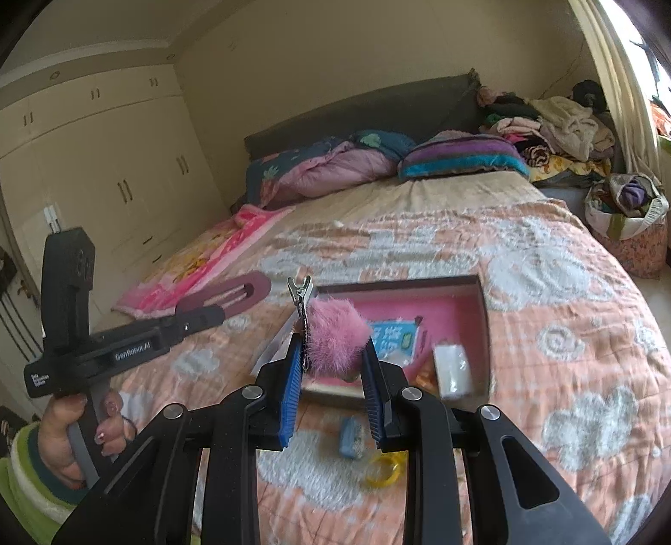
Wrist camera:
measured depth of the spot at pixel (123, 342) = 11.2 cm.
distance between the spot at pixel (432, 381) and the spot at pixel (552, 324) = 20.4 cm.
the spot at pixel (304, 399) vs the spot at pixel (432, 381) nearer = The spot at pixel (432, 381).
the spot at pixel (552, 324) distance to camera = 27.0 cm.
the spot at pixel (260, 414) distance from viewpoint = 7.1 cm.
